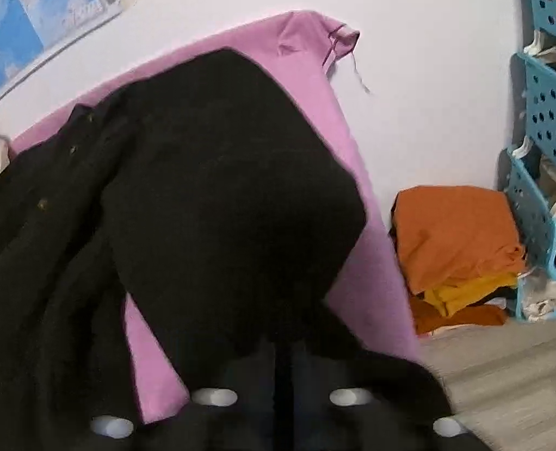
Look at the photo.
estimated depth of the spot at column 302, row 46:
457mm.
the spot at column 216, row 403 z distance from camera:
74mm.
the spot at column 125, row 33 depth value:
436mm.
